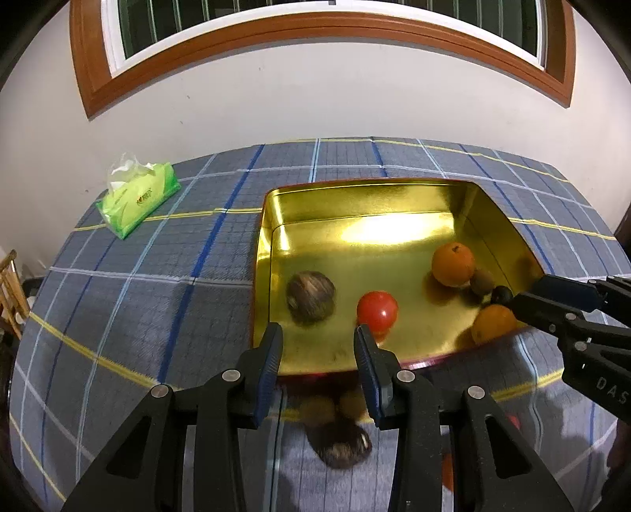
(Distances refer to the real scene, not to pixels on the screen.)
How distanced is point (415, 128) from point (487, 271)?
488 mm

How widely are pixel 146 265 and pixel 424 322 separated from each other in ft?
1.00

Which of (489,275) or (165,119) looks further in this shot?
(165,119)

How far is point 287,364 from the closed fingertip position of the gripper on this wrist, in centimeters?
5.6

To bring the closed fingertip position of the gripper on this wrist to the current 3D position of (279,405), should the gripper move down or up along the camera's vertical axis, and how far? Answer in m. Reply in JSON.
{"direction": "down", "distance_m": 0.062}

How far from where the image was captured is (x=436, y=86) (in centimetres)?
41.4

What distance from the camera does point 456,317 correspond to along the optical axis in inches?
7.03

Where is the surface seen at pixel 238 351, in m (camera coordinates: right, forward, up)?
(-0.061, 0.175, -0.066)

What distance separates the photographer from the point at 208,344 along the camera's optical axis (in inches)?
7.03

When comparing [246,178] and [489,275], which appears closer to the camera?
[489,275]

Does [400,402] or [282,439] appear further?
[282,439]

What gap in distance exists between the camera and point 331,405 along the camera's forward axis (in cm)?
12.9

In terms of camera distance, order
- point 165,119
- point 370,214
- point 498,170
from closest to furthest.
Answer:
point 370,214, point 498,170, point 165,119

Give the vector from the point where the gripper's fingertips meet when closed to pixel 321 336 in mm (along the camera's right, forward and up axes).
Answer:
(4, 49, -19)

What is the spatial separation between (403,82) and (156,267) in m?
0.60

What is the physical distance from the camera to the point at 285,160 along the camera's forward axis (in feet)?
1.22

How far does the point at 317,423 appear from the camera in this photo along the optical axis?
123 millimetres

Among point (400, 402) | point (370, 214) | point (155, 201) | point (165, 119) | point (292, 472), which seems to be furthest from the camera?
point (165, 119)

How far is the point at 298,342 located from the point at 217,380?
10.9cm

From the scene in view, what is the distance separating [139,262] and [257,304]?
0.21m

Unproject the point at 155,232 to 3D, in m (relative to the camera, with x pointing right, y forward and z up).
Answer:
(-0.225, 0.281, 0.047)

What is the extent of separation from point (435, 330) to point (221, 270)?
203 mm

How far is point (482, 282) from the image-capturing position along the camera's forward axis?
17.6 cm

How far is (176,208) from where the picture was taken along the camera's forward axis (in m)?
0.31

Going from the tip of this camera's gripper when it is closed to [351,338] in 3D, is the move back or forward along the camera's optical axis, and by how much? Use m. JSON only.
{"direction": "forward", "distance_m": 0.046}

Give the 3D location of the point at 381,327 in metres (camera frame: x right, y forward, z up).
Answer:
(0.045, 0.162, -0.043)

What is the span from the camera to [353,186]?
0.23m
